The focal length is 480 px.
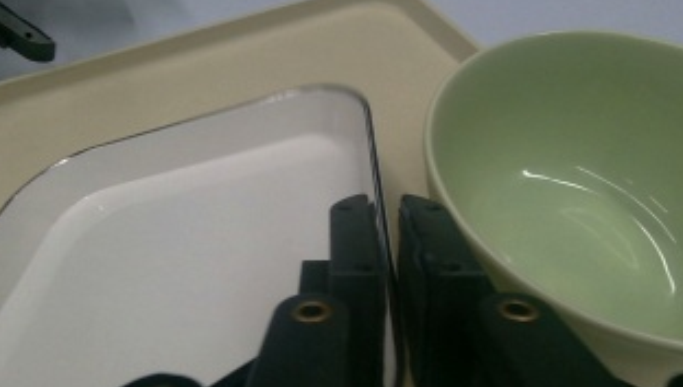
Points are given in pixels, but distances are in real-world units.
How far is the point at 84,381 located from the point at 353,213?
4.85 inches

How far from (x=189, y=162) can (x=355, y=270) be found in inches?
6.39

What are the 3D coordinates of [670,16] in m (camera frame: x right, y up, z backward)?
(0.207, 0.111, -0.299)

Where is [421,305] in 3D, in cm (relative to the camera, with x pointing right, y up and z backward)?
(1.3, -1.8, -7.7)

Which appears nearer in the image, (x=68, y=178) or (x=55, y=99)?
(x=68, y=178)

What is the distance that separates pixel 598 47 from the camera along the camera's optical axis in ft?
0.58

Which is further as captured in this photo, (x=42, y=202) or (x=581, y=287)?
(x=42, y=202)

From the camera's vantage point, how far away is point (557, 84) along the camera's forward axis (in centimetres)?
18.5

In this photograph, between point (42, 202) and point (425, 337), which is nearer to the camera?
point (425, 337)

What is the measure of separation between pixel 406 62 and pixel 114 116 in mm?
160

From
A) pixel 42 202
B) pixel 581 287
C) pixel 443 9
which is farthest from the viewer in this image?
pixel 443 9

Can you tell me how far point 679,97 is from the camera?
17.2 cm

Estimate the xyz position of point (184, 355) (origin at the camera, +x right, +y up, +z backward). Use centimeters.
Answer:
(-5.3, -5.5, -16.0)

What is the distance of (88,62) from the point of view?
25.9cm

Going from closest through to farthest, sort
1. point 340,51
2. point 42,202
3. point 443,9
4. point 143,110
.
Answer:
point 42,202, point 143,110, point 340,51, point 443,9

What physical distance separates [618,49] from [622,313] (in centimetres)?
9.7

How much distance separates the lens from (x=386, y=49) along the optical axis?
0.912 feet

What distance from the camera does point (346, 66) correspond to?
0.27 m

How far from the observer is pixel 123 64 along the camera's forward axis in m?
0.27

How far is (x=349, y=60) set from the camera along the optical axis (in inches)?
10.75

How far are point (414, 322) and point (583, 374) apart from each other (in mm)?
30

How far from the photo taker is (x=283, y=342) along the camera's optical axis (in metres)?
0.06

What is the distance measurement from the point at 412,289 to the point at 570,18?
0.28 meters
